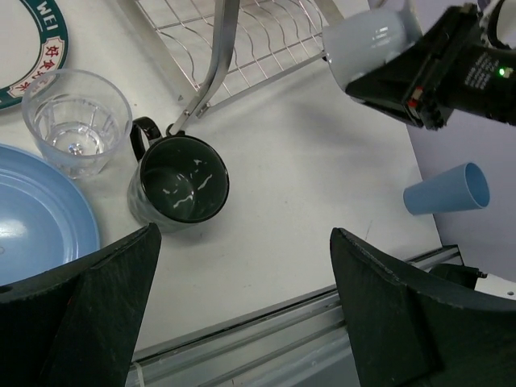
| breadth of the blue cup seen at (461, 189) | 0.073 m |
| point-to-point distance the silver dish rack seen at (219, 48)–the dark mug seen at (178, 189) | 0.177 m |
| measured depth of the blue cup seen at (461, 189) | 0.538 m |
